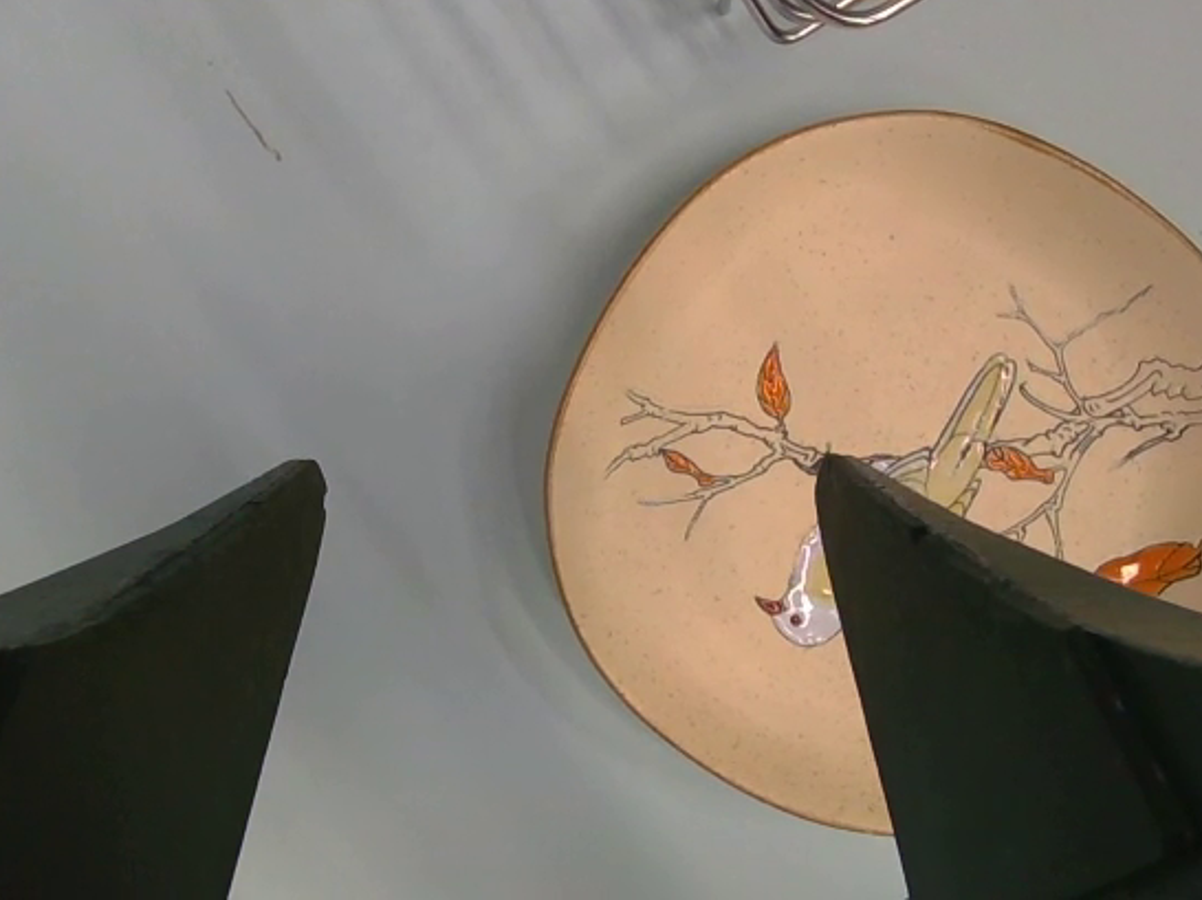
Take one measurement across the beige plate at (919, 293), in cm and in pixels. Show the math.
Real size ≈ 20.0 cm
Edges: (585, 638), (1200, 256)
Size in pixels = √((1200 − 585)² + (638 − 256)²) = 724 px
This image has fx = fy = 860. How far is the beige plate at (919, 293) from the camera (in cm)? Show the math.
Depth = focal length × real size / size in pixels = 860 × 20.0 / 724 = 23.8 cm
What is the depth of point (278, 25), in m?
0.247
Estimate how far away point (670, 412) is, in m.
0.249
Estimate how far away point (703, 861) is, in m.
0.270
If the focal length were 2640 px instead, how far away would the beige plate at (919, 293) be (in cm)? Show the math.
Depth = focal length × real size / size in pixels = 2640 × 20.0 / 724 = 72.9 cm
